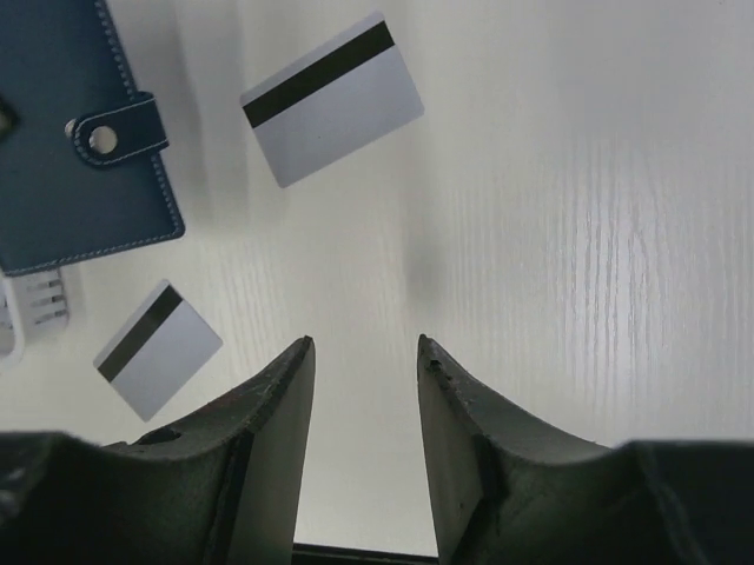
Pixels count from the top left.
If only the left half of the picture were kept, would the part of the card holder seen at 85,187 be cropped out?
no

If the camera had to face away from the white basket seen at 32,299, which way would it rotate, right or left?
right

